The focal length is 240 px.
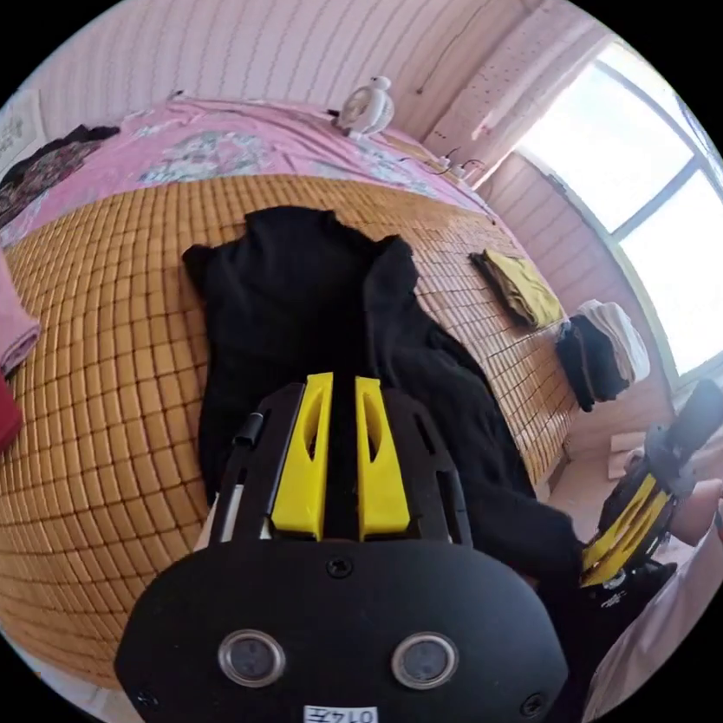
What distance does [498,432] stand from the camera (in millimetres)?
358

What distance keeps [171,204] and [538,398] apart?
0.875 m

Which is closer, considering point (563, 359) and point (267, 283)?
point (267, 283)

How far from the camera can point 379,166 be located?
704mm

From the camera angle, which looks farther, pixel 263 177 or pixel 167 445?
pixel 263 177

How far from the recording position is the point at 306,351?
0.287 m

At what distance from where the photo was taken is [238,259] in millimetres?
301

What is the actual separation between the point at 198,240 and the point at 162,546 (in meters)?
0.405

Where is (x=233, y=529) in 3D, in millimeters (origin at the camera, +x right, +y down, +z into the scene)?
(-35, 46, 52)

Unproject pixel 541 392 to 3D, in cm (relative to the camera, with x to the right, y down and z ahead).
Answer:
(44.4, 6.9, 50.6)

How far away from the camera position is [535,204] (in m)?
1.188

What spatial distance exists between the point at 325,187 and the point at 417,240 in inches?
9.97

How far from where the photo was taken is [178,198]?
1.058 ft

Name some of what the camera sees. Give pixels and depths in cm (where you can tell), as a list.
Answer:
- black long sleeve (302, 332): 29.9 cm
- folded mustard garment (524, 284): 61.2 cm
- bright window (666, 210)
- woven bamboo mat (102, 368)

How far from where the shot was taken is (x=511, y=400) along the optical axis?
0.435 m

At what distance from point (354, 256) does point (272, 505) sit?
0.409 metres

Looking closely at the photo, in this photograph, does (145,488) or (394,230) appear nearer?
(145,488)

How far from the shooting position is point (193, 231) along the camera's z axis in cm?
30.6
